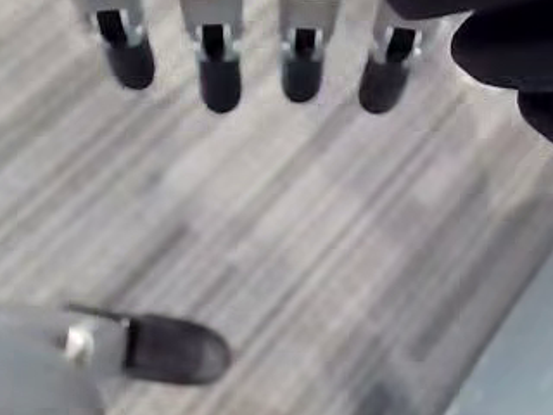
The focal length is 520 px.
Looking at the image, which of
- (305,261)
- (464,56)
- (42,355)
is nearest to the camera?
(464,56)

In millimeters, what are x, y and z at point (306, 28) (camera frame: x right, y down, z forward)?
(8, -46, 136)

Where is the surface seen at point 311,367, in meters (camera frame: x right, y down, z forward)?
(0.041, 0.183, 0.594)

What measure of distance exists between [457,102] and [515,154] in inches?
4.23

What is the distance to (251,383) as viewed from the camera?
0.571 m

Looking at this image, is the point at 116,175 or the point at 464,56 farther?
the point at 116,175

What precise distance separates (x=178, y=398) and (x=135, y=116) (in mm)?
323

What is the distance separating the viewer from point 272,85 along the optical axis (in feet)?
2.179

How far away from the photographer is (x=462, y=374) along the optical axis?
0.638m

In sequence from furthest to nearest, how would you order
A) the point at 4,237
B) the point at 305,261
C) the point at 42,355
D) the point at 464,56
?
the point at 305,261, the point at 4,237, the point at 42,355, the point at 464,56

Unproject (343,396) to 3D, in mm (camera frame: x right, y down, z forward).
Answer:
(77, 217, 595)

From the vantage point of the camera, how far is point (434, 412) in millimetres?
616

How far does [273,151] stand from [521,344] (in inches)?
13.83

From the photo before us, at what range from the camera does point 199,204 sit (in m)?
0.604

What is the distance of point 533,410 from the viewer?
0.491m

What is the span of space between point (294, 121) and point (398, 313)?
0.268m

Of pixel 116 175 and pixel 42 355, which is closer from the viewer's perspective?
pixel 42 355

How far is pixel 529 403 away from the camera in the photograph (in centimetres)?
49.8

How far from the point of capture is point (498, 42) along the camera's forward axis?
0.076m

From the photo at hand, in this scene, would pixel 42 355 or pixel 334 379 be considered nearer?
pixel 42 355

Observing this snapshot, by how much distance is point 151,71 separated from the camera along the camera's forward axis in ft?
0.534

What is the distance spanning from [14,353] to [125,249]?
0.350m

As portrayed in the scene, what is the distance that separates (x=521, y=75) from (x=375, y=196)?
596 millimetres
